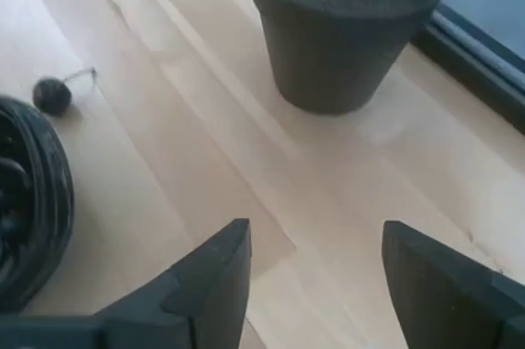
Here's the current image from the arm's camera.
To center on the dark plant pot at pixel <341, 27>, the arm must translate right.
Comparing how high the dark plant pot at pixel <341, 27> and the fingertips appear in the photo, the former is higher.
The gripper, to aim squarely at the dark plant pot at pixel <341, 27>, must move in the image up.
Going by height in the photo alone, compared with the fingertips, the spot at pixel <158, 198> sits higher.
